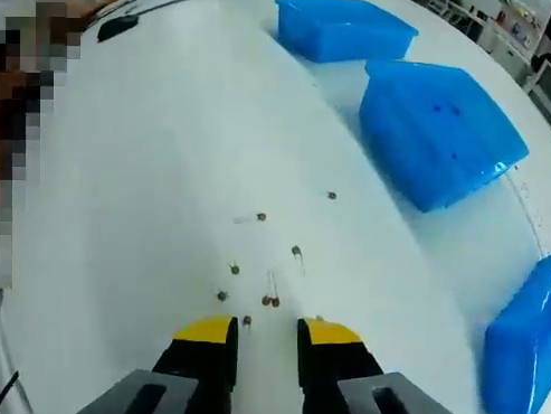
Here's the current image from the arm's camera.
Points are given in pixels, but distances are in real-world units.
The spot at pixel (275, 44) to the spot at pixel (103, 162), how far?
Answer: Approx. 24.9cm.
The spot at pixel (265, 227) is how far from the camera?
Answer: Approx. 15.4cm.
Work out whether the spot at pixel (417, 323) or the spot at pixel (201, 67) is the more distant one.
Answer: The spot at pixel (201, 67).
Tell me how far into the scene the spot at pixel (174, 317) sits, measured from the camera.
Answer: Approx. 12.7cm.
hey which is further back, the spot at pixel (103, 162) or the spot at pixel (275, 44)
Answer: The spot at pixel (275, 44).
